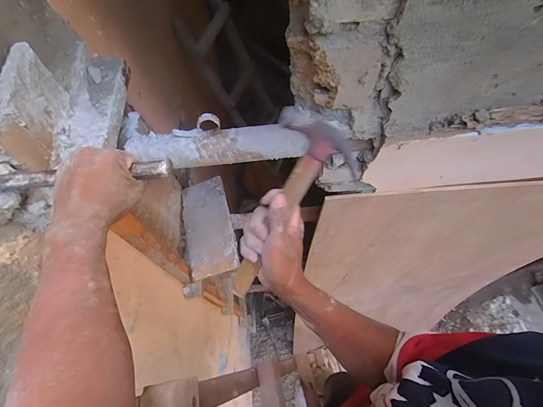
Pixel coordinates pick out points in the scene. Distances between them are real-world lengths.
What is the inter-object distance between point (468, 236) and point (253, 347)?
2.068 m

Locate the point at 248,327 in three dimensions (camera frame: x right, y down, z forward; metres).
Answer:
(-0.212, 1.143, 2.617)

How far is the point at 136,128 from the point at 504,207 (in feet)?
3.779

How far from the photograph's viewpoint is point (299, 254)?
0.378 meters

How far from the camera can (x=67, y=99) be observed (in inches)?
20.82

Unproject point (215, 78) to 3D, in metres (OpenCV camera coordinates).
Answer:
(-0.324, -0.720, 1.632)

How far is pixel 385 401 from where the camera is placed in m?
0.249

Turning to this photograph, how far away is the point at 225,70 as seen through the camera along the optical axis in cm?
181.0

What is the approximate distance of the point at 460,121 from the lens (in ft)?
1.718

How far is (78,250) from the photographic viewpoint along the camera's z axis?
28.0 centimetres

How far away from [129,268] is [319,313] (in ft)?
1.585

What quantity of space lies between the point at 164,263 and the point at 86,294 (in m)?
0.602

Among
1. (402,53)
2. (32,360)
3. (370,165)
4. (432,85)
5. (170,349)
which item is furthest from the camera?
(170,349)

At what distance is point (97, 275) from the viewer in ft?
0.885

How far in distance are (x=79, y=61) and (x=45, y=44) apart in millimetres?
61

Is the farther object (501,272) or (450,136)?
(501,272)

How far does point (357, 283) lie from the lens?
151.5cm

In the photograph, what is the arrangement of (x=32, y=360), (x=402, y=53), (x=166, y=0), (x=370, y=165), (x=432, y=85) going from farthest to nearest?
(x=166, y=0), (x=370, y=165), (x=432, y=85), (x=402, y=53), (x=32, y=360)

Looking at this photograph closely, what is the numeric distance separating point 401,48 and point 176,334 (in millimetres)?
943

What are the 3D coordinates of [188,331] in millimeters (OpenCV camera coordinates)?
(-301, 467, 1029)

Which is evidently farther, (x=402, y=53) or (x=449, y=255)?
(x=449, y=255)

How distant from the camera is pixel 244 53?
5.893 ft

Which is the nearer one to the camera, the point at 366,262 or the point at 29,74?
the point at 29,74
